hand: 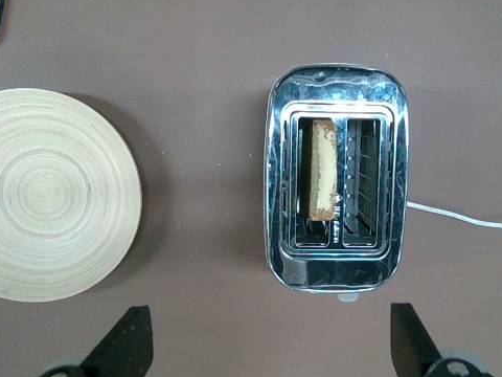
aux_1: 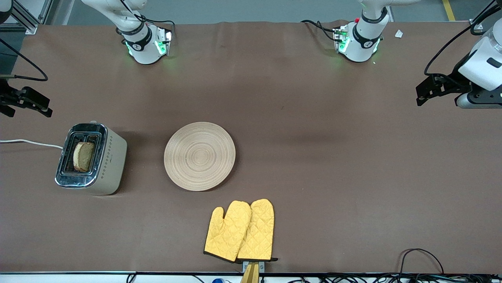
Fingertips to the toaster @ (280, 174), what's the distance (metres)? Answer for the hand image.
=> 0.271 m.
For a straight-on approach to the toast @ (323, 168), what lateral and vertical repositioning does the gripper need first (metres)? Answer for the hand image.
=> Right by 0.038 m and up by 0.025 m.
